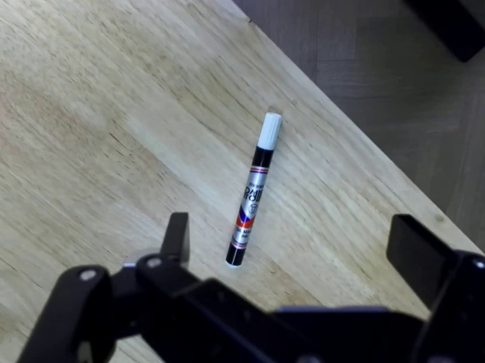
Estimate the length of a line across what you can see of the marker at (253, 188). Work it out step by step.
Real size ≈ 14.5 cm
Opposite edges: (231, 266), (275, 113)
Size in the image = √((275 − 231)² + (266 − 113)²) = 159 px
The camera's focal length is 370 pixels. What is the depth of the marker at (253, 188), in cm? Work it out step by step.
Depth = focal length × real size ÷ size in the image = 370 × 14.5 ÷ 159 = 33.7 cm
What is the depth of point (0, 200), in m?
0.37
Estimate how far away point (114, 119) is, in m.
0.33
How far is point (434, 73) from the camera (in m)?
0.94
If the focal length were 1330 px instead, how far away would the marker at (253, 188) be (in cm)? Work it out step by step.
Depth = focal length × real size ÷ size in the image = 1330 × 14.5 ÷ 159 = 121.3 cm
